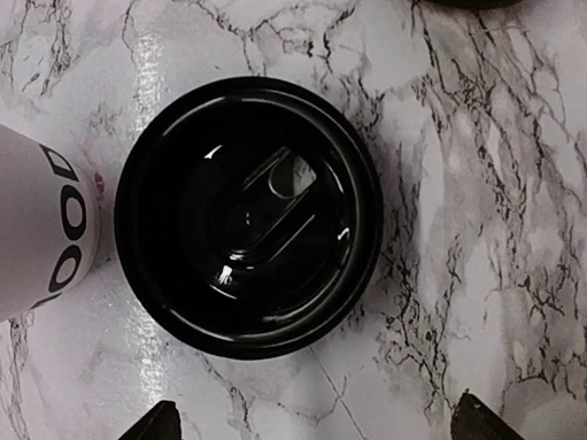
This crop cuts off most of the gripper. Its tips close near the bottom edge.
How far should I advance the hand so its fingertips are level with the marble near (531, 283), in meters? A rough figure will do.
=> 0.05
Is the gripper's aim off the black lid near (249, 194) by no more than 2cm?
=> Nope
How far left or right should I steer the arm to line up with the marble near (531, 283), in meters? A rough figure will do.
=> right by 0.09
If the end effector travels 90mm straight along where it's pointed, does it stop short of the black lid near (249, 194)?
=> Nope
